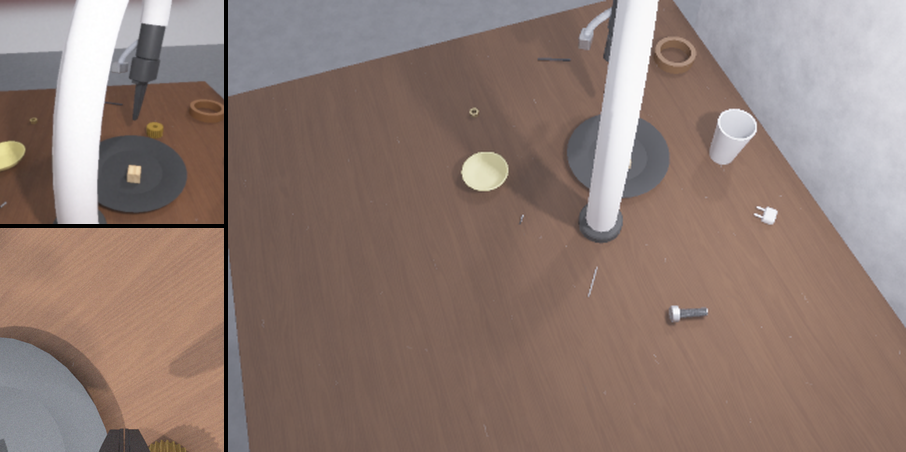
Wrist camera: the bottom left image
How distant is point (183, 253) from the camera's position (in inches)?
5.57

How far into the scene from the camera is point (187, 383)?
14.2cm

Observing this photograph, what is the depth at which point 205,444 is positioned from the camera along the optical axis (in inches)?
5.44

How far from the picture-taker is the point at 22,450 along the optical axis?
0.18 metres

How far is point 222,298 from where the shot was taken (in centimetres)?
13.4

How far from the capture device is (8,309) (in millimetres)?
191

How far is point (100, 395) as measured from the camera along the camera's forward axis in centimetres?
16.3

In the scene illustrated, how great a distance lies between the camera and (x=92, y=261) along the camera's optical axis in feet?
0.54

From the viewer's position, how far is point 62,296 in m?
0.17

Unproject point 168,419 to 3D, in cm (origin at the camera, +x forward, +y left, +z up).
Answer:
(14.6, -4.5, -6.4)
